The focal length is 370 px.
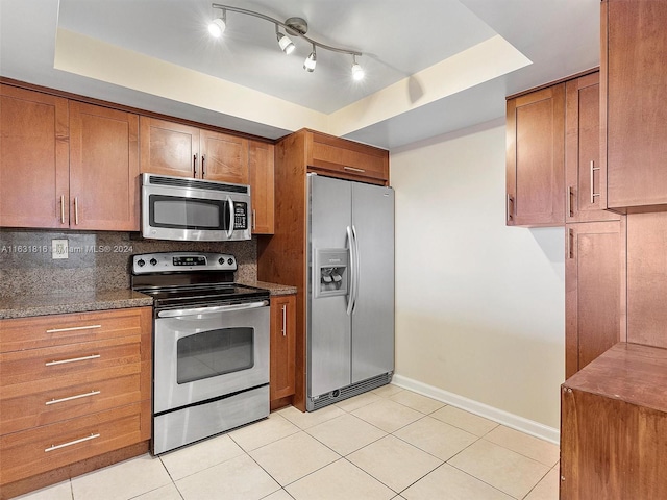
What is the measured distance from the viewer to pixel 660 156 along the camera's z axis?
1.31 m

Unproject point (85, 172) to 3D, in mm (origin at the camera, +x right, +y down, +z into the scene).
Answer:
(-1538, -482, 2293)

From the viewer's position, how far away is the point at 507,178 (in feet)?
7.64

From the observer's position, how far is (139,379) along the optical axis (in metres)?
2.18

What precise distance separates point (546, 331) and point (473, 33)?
1900mm

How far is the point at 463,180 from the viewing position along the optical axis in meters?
2.92

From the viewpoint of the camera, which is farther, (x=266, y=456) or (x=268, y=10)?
(x=266, y=456)

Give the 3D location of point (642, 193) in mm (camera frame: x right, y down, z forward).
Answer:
(1135, -209, 1355)

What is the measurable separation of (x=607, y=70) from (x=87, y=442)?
9.94 ft

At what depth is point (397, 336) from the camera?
3441 millimetres

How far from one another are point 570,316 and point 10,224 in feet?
10.4

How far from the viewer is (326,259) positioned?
2910mm

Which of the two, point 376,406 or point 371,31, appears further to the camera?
point 376,406

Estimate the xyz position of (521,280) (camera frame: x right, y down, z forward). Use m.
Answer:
(1.32, 0.22, 2.58)

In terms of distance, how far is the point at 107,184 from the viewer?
7.79ft

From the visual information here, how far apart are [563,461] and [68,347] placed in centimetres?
226

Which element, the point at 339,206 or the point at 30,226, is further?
the point at 339,206

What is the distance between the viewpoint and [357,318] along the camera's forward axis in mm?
3107

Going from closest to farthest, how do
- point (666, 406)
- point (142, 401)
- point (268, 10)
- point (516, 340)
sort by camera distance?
point (666, 406)
point (268, 10)
point (142, 401)
point (516, 340)

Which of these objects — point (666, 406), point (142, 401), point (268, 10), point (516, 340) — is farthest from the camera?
point (516, 340)

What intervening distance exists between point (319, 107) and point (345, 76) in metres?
0.58

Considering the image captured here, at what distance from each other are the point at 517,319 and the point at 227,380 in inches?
81.2

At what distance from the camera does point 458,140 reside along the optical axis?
2.94 m
